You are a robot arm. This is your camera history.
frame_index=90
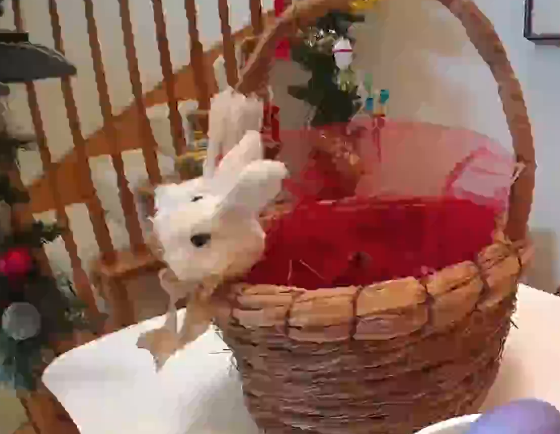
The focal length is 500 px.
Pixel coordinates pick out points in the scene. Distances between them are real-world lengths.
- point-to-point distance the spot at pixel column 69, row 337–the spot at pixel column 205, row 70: 0.88 meters.
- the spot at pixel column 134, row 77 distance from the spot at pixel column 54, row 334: 0.77 meters.
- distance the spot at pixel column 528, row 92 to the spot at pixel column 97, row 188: 1.29 meters.
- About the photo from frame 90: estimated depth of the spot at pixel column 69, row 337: 1.15 meters.
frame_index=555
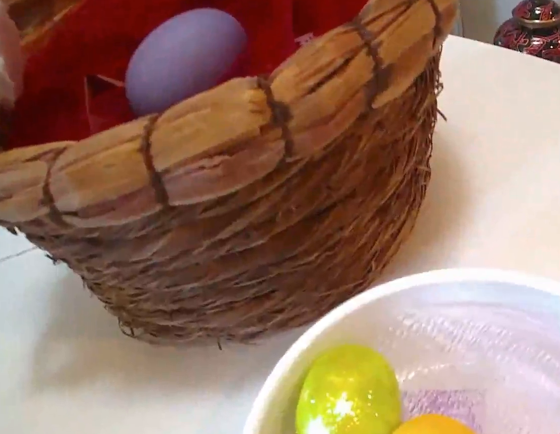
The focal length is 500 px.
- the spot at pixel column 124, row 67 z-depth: 0.26 meters.
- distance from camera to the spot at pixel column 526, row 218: 0.25 meters.
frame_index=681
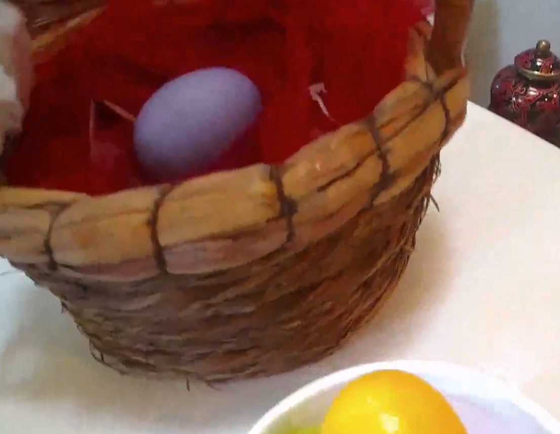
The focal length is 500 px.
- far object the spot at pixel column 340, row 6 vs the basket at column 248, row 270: The spot at pixel column 340, row 6.
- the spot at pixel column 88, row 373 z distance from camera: 0.27 meters.
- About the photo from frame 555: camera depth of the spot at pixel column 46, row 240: 0.20 meters.
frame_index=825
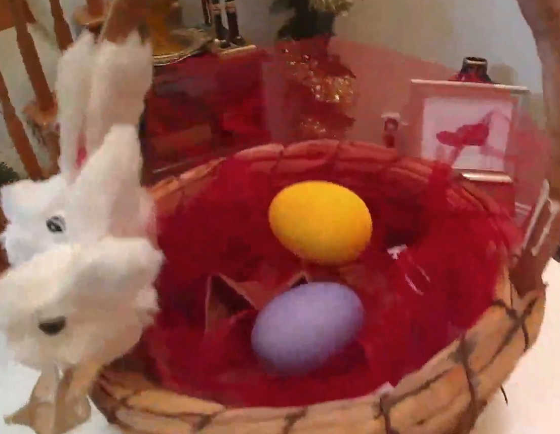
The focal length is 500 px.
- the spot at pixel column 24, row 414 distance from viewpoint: 0.23 meters.
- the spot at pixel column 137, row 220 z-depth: 0.21 meters.
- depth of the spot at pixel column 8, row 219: 0.24 meters.
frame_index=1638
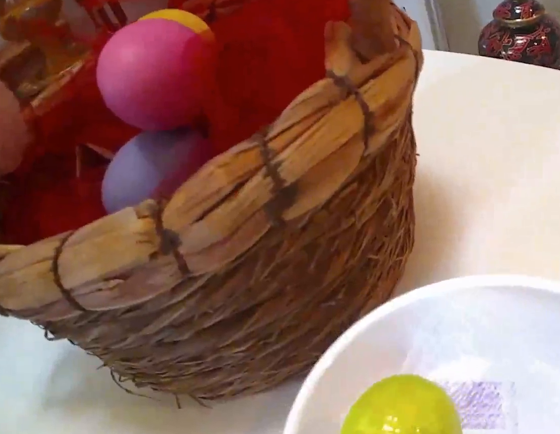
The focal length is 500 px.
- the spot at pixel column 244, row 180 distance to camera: 0.16 meters.
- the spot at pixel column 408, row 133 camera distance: 0.23 meters.
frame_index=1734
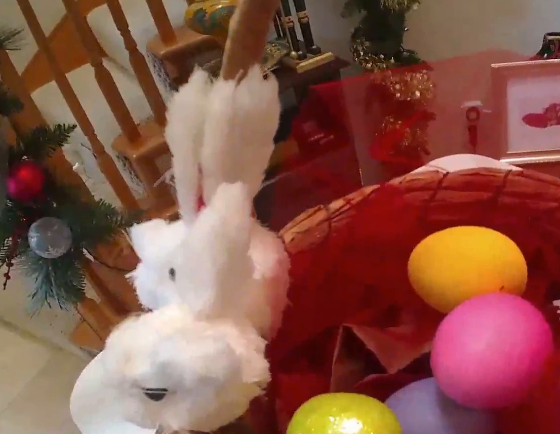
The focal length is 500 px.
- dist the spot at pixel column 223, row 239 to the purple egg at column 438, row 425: 0.10 meters.
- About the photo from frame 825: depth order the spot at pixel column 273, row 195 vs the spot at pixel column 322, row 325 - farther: The spot at pixel column 273, row 195.
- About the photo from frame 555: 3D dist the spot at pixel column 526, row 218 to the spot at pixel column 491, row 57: 0.19 meters.
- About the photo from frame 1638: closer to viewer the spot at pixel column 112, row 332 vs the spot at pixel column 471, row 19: The spot at pixel column 112, row 332.
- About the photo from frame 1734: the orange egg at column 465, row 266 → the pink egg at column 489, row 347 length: 0.05 meters.
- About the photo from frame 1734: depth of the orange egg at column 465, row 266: 0.19 meters.
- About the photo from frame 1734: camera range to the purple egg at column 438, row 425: 0.17 meters.
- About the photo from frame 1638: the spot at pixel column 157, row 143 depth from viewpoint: 0.21 meters.
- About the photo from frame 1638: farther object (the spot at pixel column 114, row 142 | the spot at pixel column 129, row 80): The spot at pixel column 114, row 142.
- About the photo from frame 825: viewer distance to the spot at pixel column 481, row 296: 0.22 meters.
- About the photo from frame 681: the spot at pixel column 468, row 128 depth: 0.39 meters.
